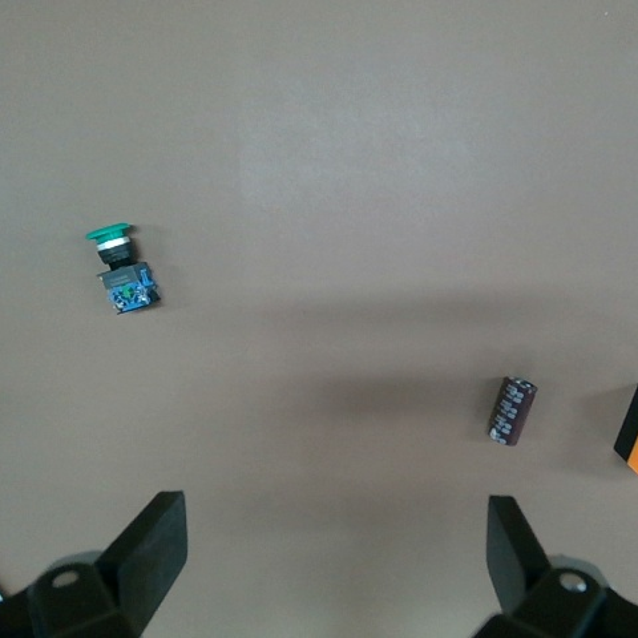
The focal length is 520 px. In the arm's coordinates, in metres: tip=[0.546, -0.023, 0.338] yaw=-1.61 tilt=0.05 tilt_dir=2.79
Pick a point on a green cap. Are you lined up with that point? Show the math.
Green cap: pixel (116, 231)
Where the gripper would land: (366, 323)
Offset right in the image ~ -0.226 m
Offset up in the image ~ 0.091 m
Image right, in the arm's axes = (cos(yaw), sin(yaw)) = (cos(-1.61), sin(-1.61)) = (-0.039, -0.999)
Image up, in the arm's axes = (-sin(yaw), cos(yaw)) = (0.999, -0.039)
Move = offset right * image right + offset up * image up = -0.226 * (-0.039, -0.999) + 0.091 * (0.999, -0.039) = (0.100, 0.222) m
Target = tip + move = (0.546, -0.023) + (0.100, 0.222) = (0.646, 0.199) m
Distance to move = sqrt(0.100**2 + 0.222**2) = 0.243 m
Lined up (within 0.02 m)? 0.243 >= 0.02, so no
